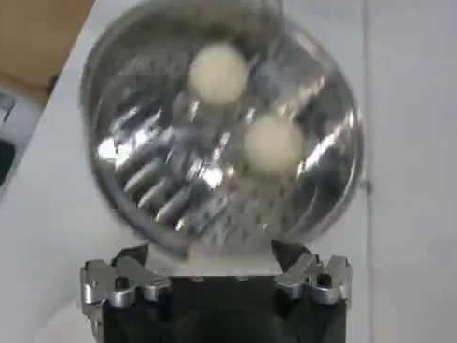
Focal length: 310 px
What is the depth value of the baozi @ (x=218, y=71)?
35.3cm
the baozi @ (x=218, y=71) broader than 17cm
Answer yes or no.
no
